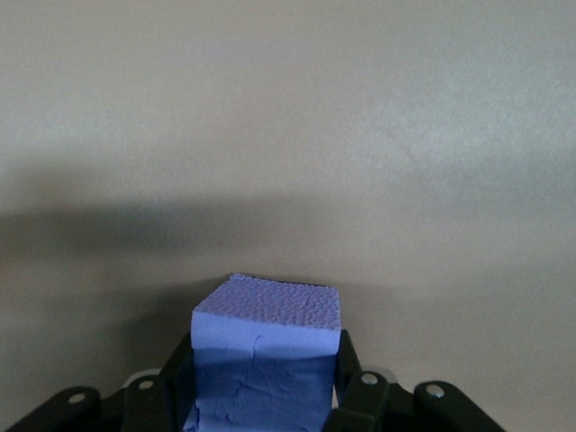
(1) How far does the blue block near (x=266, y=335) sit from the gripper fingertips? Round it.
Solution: around 3 cm
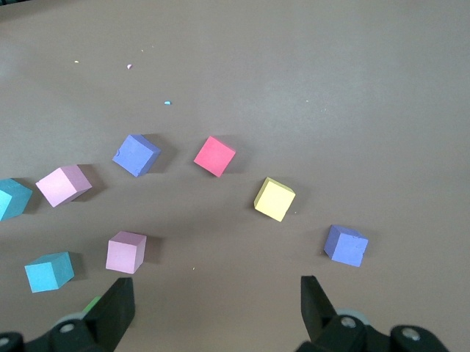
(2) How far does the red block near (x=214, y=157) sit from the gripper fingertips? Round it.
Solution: around 39 cm
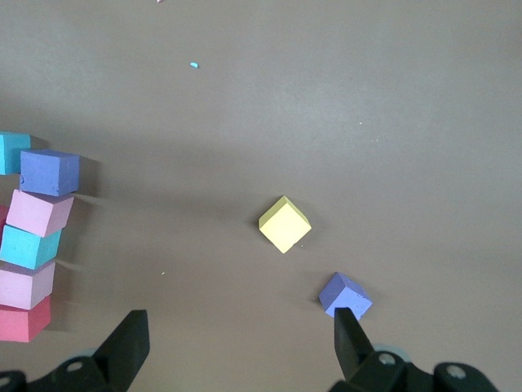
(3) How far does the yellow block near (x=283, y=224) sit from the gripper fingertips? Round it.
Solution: around 34 cm
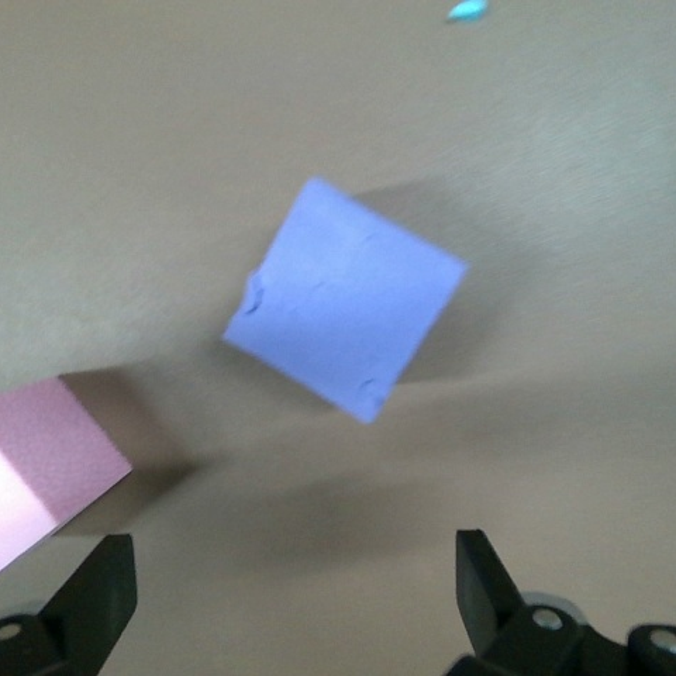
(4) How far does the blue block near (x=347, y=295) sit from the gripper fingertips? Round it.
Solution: around 8 cm
